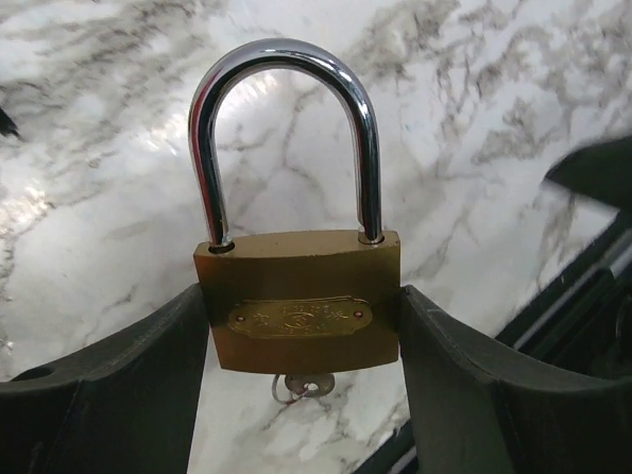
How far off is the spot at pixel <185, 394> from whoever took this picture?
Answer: Looks like 11.4 cm.
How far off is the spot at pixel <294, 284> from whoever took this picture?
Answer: Looks like 13.3 cm.
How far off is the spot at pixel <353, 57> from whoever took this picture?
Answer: Looks like 22.9 cm.
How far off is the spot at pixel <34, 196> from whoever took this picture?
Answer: Looks like 17.0 cm.
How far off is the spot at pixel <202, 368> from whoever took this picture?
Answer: Looks like 13.0 cm.
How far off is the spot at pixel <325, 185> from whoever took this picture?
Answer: Looks like 22.6 cm.
